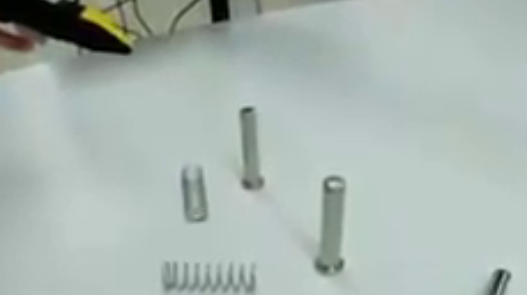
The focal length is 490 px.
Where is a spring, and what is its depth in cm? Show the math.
Location: (180, 277)
Endpoints: (161, 276), (256, 279)
Apparent span = √((256 - 161)² + (279 - 276)²) = 95 px
True span ≈ 5.3 cm
Depth = focal length × true span / apparent span = 490 × 5.3 / 95 = 27.3 cm
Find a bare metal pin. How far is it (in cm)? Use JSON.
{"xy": [334, 192], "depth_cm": 23.7}
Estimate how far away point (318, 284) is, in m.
0.257
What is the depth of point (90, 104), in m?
0.532
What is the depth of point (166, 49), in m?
0.688
